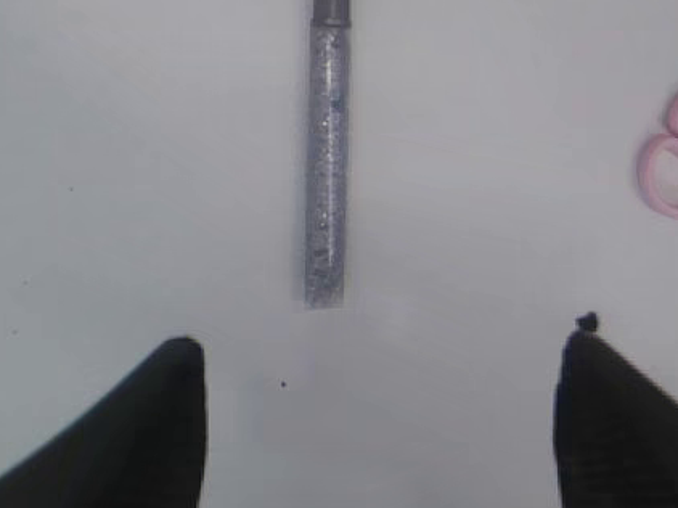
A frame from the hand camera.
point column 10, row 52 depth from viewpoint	260 millimetres
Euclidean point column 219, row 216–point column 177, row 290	30 millimetres
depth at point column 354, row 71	271 millimetres
